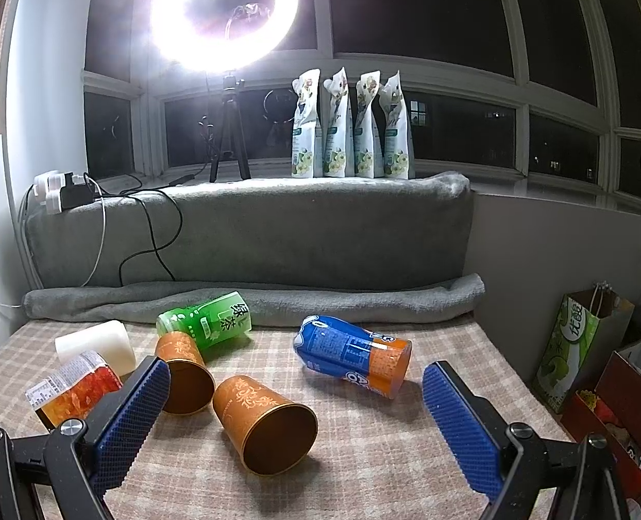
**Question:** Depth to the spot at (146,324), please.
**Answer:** I'd say 45.2 cm.

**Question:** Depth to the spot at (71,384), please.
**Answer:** I'd say 20.8 cm.

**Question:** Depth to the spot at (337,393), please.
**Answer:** I'd say 33.0 cm.

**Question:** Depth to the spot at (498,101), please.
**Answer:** I'd say 111.4 cm.

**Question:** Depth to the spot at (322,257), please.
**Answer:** I'd say 48.6 cm.

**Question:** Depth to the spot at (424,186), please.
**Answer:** I'd say 46.6 cm.

